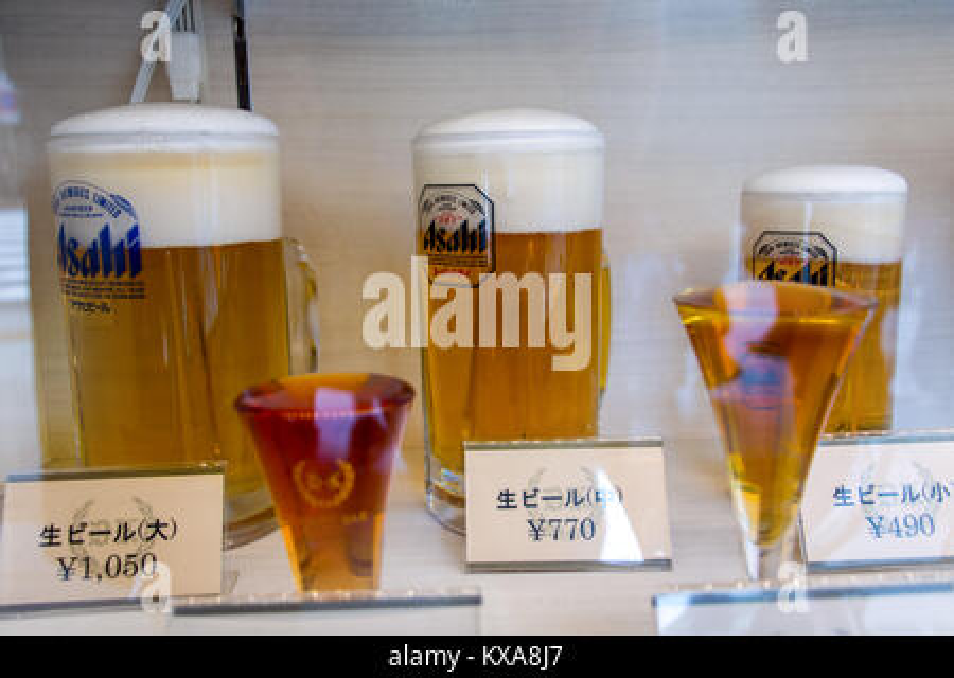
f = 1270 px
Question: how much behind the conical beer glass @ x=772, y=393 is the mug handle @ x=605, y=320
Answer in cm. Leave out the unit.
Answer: 12.4

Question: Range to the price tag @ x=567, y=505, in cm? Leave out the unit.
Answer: 51.0

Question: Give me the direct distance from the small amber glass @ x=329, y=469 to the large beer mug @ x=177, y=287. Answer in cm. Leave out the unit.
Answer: 13.1

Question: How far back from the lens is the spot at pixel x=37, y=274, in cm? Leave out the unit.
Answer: 61.9

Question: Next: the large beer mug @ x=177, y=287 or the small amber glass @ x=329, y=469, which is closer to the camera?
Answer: small amber glass

